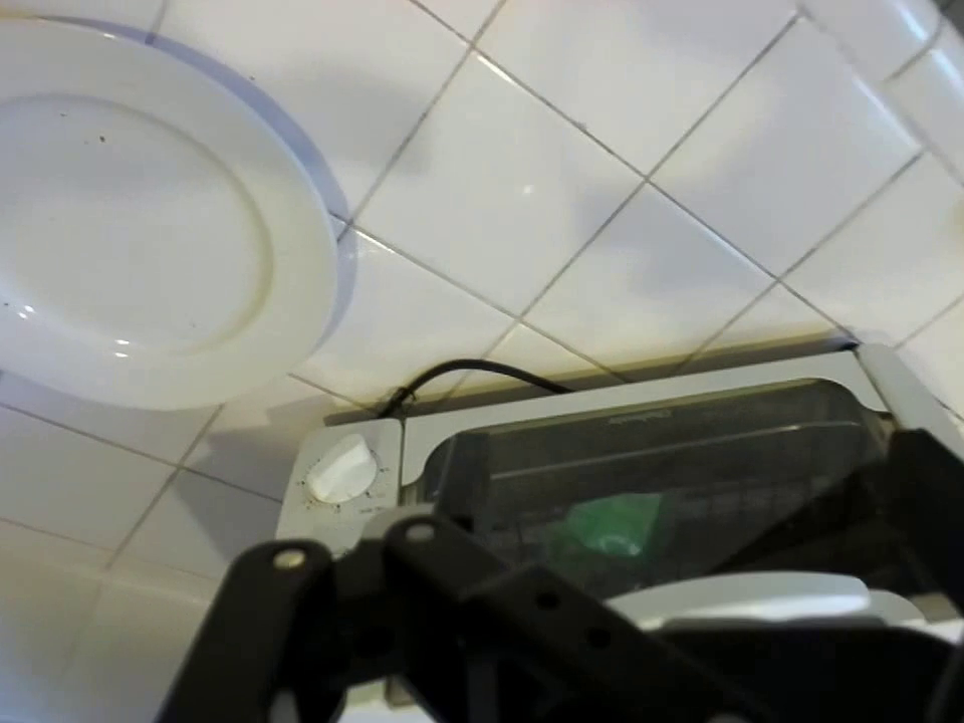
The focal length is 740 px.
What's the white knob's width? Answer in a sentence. The span of the white knob from edge to edge is 4.0cm.
